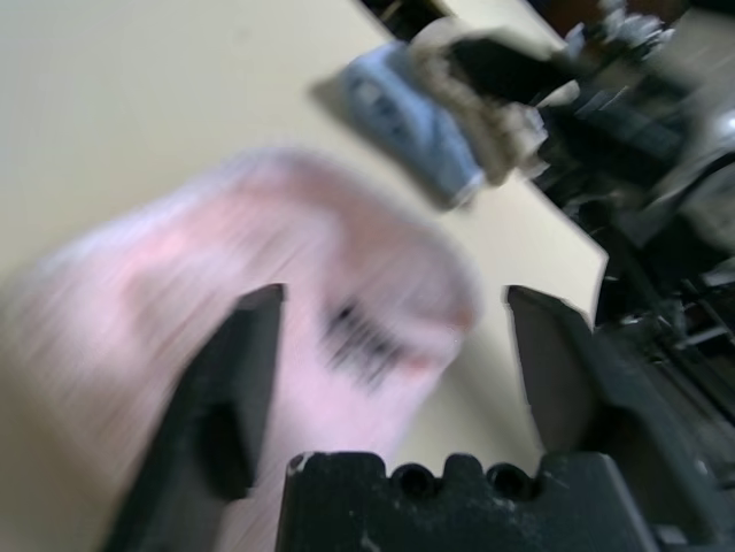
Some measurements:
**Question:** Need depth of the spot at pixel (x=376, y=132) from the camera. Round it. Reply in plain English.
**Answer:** The camera sees the spot at pixel (x=376, y=132) at a depth of 42 cm.

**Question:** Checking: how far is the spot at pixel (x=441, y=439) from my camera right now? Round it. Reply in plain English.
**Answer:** Measured from the camera, the spot at pixel (x=441, y=439) is 25 cm away.

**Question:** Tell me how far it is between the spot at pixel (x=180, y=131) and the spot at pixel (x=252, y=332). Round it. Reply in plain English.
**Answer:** Straight-line distance, the spot at pixel (x=180, y=131) to the spot at pixel (x=252, y=332): 22 cm.

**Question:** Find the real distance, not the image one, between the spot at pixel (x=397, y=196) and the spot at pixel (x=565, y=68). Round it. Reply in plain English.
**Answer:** From the spot at pixel (x=397, y=196) to the spot at pixel (x=565, y=68) it is 15 cm.

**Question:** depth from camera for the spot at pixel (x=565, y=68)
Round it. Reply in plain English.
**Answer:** Seen from the camera, the spot at pixel (x=565, y=68) lies at a depth of 27 cm.

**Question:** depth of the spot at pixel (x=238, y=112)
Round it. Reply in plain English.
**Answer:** The spot at pixel (x=238, y=112) is at a depth of 32 cm.

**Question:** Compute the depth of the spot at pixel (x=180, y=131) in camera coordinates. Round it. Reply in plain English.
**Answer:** The camera is separated from the spot at pixel (x=180, y=131) by 28 cm.

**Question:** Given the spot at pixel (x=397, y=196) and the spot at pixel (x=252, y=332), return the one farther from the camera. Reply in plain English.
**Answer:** When the spot at pixel (x=397, y=196) and the spot at pixel (x=252, y=332) are compared by camera distance, the farther is the spot at pixel (x=397, y=196).

